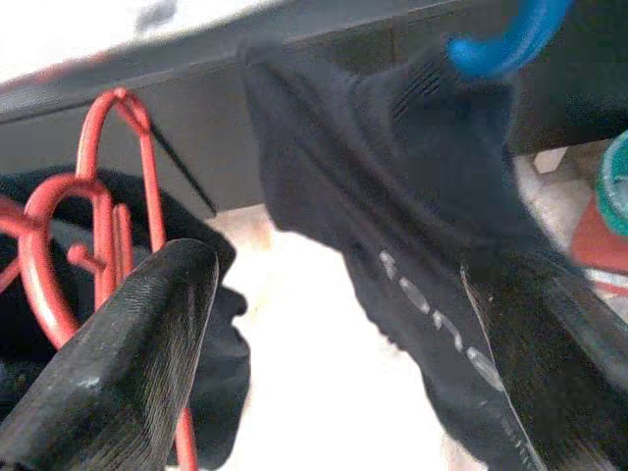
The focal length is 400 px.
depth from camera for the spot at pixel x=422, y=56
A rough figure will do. About 4 inches.
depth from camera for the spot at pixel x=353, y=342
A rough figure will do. About 35 inches.
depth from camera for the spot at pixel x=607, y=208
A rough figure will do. About 25 inches.
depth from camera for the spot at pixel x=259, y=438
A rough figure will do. About 33 inches.
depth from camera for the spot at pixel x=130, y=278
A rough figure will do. About 3 inches.
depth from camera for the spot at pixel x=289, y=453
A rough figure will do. About 32 inches.
